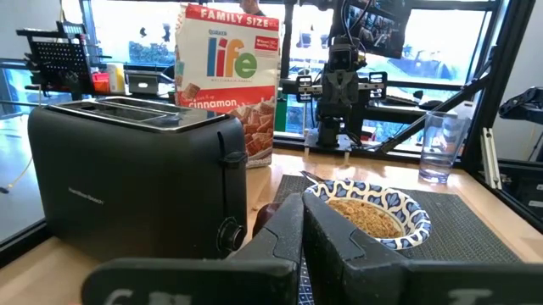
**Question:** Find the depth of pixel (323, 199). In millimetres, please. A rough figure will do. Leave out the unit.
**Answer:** 463

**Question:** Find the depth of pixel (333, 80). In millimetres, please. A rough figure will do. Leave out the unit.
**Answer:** 552

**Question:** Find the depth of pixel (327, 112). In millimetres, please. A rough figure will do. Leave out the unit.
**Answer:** 714

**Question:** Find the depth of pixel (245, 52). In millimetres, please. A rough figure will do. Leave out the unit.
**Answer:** 546

